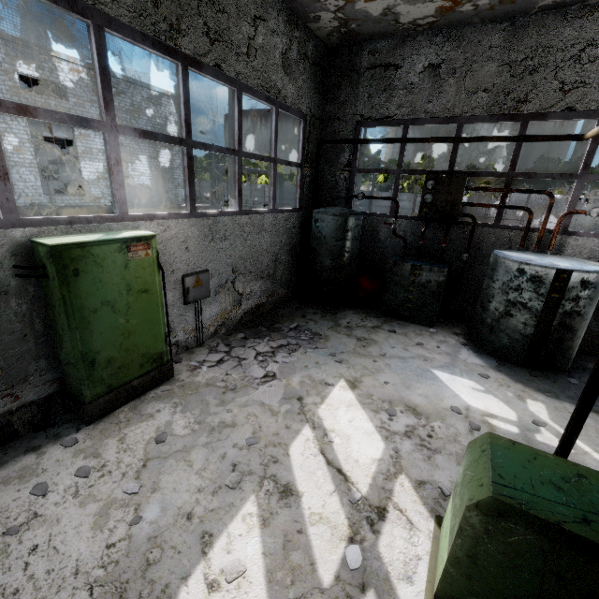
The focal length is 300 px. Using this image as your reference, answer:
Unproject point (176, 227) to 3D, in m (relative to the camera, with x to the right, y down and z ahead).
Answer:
(-2.14, -1.25, 5.21)

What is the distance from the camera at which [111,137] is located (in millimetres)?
4059

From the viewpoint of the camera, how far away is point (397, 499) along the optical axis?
133 inches

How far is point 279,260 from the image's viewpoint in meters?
8.37

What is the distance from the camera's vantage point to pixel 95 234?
157 inches

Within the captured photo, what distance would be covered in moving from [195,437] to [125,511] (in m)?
1.07

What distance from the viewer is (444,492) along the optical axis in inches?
137

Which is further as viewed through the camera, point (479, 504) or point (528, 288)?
point (528, 288)

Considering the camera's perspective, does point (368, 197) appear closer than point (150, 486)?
No

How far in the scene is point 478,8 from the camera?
6137 millimetres

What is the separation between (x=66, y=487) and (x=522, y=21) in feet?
36.4

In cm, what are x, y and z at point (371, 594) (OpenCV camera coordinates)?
(61, 253, 256)

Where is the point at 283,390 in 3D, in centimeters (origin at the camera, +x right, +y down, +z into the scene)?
(-28, 154, 506)

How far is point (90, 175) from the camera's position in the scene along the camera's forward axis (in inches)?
968

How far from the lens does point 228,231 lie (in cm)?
637

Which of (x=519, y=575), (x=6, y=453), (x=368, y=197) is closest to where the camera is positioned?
(x=519, y=575)

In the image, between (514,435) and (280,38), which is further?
(280,38)

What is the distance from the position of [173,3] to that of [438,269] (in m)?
7.05

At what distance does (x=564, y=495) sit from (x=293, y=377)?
389cm

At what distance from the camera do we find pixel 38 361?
152 inches

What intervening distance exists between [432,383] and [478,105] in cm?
647

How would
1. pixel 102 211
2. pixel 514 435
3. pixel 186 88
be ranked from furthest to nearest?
pixel 102 211
pixel 186 88
pixel 514 435

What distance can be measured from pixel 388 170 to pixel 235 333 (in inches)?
239
